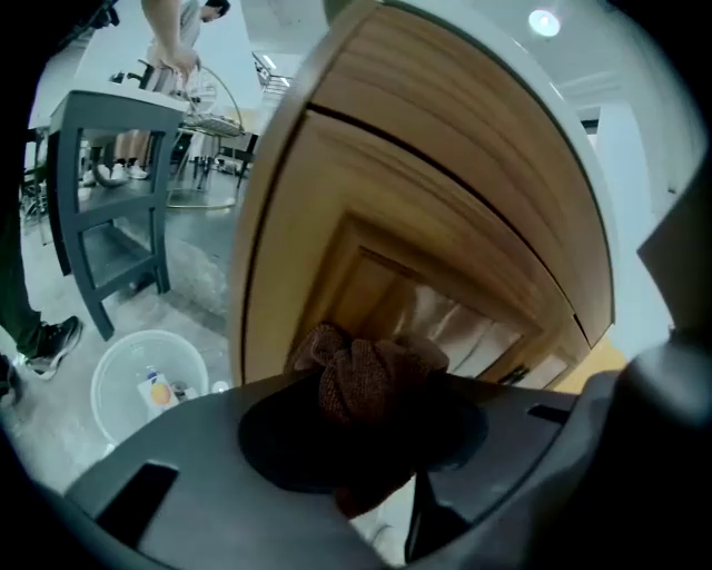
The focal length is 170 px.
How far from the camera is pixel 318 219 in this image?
0.071m

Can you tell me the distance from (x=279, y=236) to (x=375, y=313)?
0.064 meters

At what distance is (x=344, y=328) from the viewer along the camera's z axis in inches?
4.25

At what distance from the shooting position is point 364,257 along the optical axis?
80 mm

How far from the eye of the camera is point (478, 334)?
4.17 inches

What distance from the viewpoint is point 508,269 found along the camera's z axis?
0.257 ft

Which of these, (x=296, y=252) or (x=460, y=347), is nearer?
(x=296, y=252)

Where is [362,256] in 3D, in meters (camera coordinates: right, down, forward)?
(0.002, -0.014, 0.080)

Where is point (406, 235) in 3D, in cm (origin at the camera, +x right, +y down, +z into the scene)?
(2.2, -2.3, 7.3)

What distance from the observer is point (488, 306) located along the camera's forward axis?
0.305ft

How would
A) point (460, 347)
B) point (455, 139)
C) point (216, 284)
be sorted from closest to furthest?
point (455, 139)
point (460, 347)
point (216, 284)

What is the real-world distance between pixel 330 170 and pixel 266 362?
0.481ft

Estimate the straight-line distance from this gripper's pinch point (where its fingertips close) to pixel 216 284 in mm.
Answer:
669

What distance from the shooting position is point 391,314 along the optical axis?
9.4 cm

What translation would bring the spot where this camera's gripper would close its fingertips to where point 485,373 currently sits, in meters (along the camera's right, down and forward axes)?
(0.125, 0.039, 0.030)

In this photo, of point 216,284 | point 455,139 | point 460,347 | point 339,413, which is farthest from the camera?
point 216,284

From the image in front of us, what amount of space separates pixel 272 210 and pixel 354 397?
0.333 ft

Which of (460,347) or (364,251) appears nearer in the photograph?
(364,251)

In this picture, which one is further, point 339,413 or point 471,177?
point 339,413

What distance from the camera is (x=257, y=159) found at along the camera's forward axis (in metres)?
0.056

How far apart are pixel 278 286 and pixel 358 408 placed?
0.257 feet

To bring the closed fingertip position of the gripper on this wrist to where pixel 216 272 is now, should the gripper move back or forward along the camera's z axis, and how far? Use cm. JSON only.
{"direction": "forward", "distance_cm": 38.0}

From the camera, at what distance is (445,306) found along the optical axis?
0.305 feet

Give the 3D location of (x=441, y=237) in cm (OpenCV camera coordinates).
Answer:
(3.9, -2.2, 7.3)

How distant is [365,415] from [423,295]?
0.072m

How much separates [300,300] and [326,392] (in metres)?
0.053

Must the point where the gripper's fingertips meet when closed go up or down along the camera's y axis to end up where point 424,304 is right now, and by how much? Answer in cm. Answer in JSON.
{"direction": "up", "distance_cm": 4.3}
